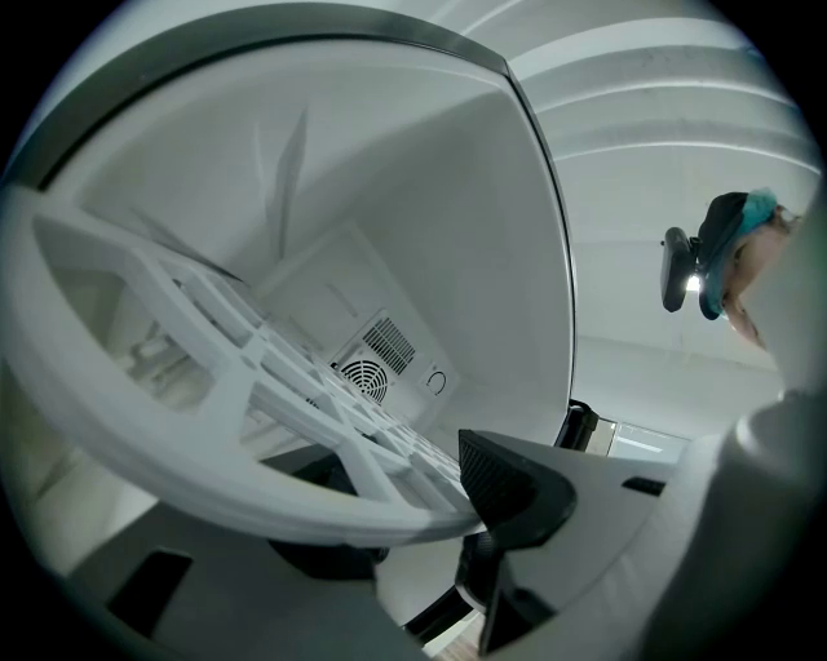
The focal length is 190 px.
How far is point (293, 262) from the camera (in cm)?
17.9
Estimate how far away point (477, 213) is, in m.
0.117
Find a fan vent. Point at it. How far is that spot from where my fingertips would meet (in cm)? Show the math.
Where the fingertips would meet: pixel (429, 422), depth ~ 11.0 cm
Fan vent: pixel (383, 338), depth ~ 26.4 cm
Forward = object depth - fingertip depth = 26.4 - 11.0 = 15.4 cm
Right of the fingertips ~ -5.3 cm
Down from the fingertips ~ -4.5 cm
Total distance = sqrt(forward**2 + right**2 + down**2) = sqrt(15.4**2 + (-5.3)**2 + (-4.5)**2) = 16.9 cm
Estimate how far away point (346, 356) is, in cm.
23.4
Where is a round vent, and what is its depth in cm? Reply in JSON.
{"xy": [366, 375], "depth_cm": 25.1}
